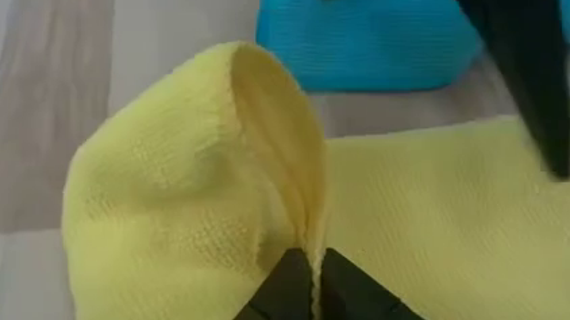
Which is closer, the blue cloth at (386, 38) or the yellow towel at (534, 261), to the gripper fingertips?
The yellow towel is closer.
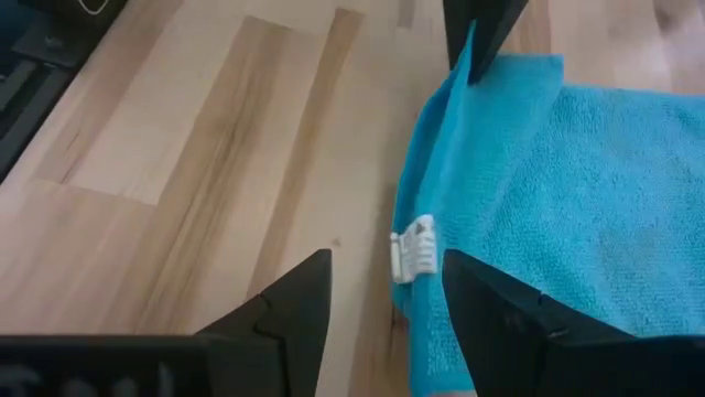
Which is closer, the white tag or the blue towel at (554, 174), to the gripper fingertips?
The white tag is closer.
